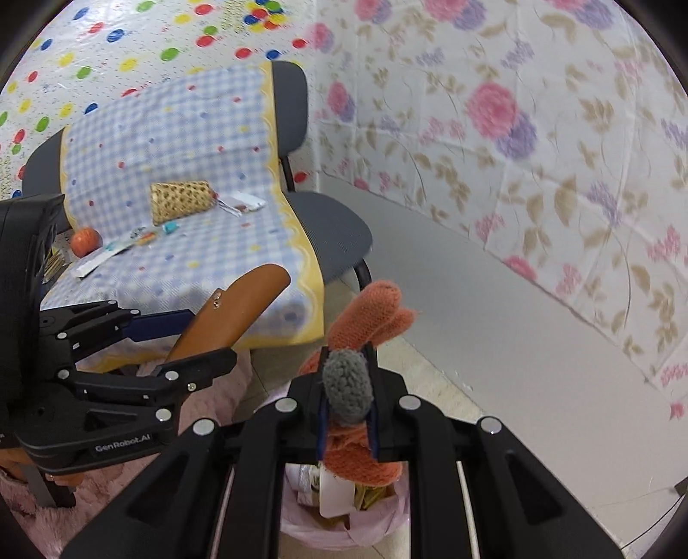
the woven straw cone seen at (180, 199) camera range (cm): 44.7
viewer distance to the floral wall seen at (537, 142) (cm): 29.0
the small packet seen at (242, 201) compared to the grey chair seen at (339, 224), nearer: grey chair
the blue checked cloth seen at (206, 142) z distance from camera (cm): 46.5
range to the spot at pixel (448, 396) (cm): 65.7
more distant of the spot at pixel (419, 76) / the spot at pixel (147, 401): spot at pixel (419, 76)
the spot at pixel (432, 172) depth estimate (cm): 50.6
